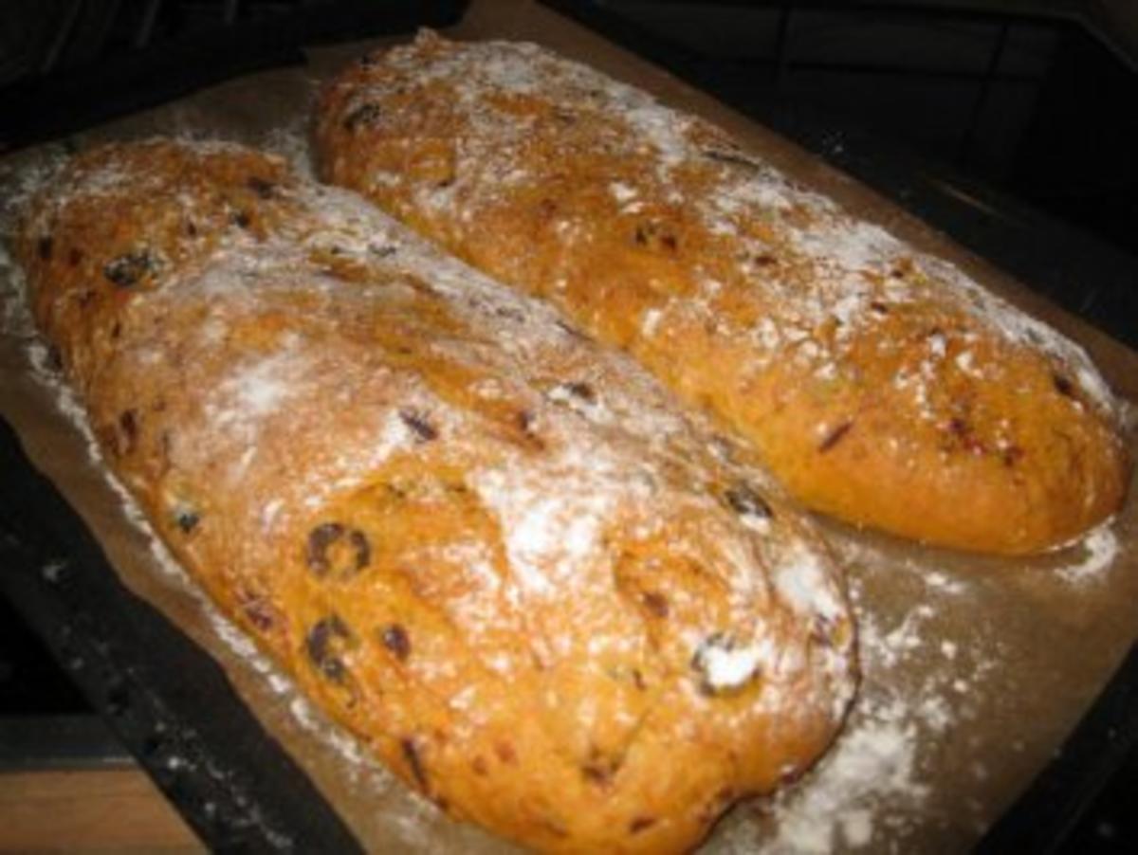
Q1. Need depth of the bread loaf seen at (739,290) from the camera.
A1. 57.7 cm

